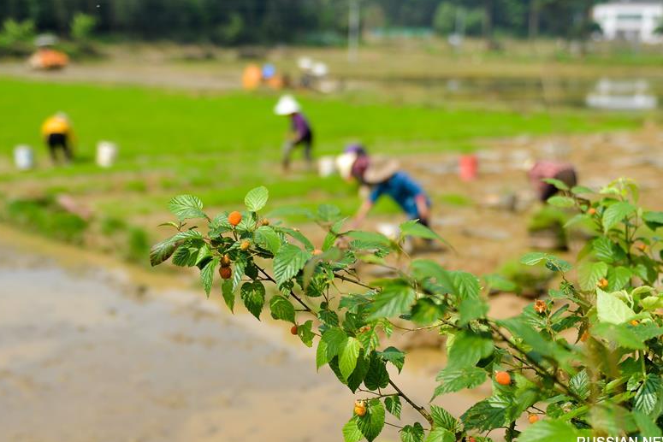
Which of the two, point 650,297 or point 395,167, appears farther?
point 395,167

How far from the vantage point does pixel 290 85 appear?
32004 mm

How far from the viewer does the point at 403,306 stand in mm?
1455

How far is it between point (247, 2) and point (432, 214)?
54.6 metres

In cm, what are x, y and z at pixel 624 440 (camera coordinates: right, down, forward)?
(62, 46, 154)

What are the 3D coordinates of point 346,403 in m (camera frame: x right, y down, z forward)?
(0.10, 1.27, 5.14)

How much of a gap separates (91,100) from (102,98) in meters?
0.68

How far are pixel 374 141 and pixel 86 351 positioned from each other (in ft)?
39.3

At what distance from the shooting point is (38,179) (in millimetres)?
12245

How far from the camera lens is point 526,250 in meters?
8.32

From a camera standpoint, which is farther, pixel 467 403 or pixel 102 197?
pixel 102 197

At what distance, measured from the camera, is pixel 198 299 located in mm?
7304

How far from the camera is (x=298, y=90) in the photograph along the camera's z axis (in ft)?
101

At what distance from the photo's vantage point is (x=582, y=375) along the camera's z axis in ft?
6.22

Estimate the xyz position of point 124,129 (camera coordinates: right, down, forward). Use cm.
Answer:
(-507, -224, 1808)

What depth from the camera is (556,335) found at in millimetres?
2004

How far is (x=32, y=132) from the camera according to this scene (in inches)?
663

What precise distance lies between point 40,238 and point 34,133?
813cm

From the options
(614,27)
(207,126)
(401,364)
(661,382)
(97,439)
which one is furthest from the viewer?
(614,27)

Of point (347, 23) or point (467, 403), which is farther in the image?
point (347, 23)

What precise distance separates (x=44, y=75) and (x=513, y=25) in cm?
4452

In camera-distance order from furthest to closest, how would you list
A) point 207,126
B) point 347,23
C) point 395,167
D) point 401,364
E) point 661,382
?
point 347,23 → point 207,126 → point 395,167 → point 401,364 → point 661,382

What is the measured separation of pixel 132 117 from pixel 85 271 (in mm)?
12847
